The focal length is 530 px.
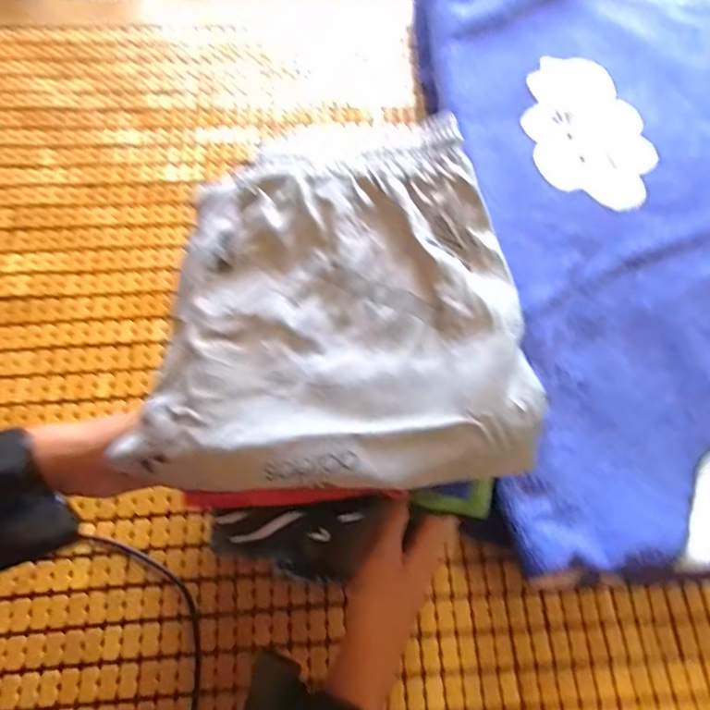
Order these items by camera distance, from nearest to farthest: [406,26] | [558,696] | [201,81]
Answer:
1. [558,696]
2. [201,81]
3. [406,26]

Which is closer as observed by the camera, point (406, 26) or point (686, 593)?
point (686, 593)

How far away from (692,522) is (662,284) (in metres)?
0.26

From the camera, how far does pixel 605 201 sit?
0.65 m

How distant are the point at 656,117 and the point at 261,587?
766mm

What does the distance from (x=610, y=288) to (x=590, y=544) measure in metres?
0.29

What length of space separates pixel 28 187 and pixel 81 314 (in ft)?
0.68

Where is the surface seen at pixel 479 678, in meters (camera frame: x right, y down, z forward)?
(0.120, 0.311, 0.510)

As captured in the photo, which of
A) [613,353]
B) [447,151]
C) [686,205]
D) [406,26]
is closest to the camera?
[447,151]

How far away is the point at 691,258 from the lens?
0.63 metres

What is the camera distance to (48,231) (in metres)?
0.68

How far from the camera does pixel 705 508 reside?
52.9cm

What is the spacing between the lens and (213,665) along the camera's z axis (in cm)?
51.0

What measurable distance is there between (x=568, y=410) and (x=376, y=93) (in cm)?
55.6

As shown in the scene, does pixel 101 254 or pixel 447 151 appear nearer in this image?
pixel 447 151

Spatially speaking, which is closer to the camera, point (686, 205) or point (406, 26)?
point (686, 205)

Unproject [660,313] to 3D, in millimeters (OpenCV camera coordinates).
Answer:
(345, -47, 600)

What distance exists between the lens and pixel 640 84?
0.74 metres

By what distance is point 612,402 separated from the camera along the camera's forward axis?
1.857ft

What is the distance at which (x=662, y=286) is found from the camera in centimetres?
61.2

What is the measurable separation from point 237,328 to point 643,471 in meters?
0.44

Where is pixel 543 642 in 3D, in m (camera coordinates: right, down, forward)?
(0.185, 0.283, 0.522)

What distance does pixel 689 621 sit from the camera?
1.747ft
